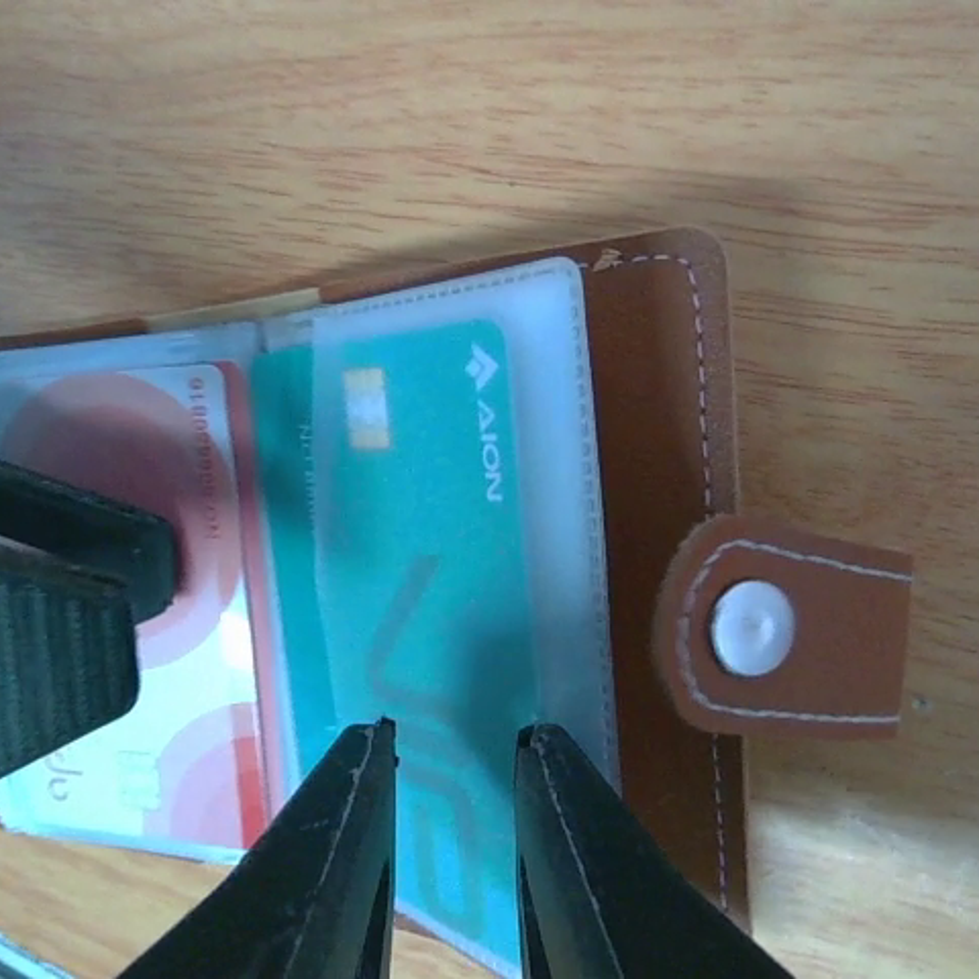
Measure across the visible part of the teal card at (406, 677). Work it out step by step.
Physical span ≈ 8.4 cm
Opposite edges: (378, 337), (427, 922)
Apparent span = sqrt((427 - 378)^2 + (922 - 337)^2) = 587 px
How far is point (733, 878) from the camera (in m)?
0.10
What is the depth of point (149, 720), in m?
0.14
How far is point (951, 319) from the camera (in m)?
0.10
